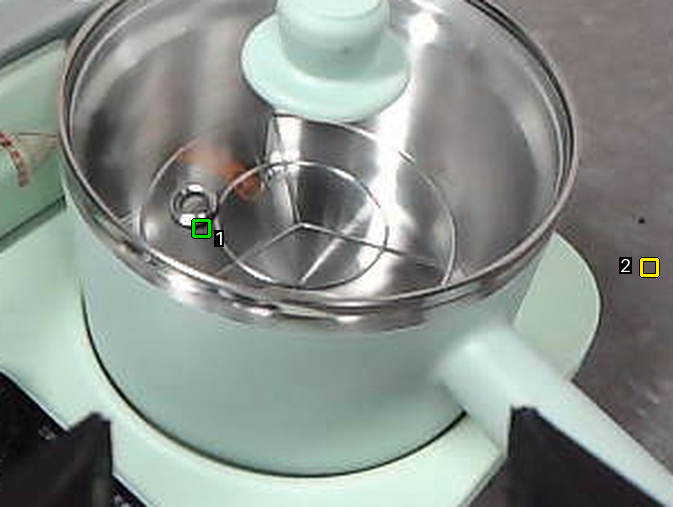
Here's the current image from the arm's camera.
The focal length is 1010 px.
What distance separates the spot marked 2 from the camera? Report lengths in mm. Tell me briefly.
Depth: 473 mm.

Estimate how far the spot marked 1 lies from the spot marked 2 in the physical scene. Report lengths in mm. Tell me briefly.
Roughly 237 mm.

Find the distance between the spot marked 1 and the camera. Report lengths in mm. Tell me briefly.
Approximately 329 mm.

